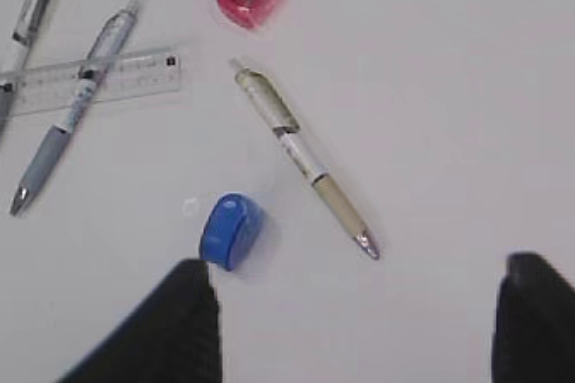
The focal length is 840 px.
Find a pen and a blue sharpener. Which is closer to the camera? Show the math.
Pen: pixel (257, 86), depth ≈ 49.4 cm
Blue sharpener: pixel (233, 226), depth ≈ 43.7 cm
Depths: 43.7 < 49.4
Answer: blue sharpener
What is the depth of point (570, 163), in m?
0.464
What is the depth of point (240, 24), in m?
0.515
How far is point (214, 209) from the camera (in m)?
0.443
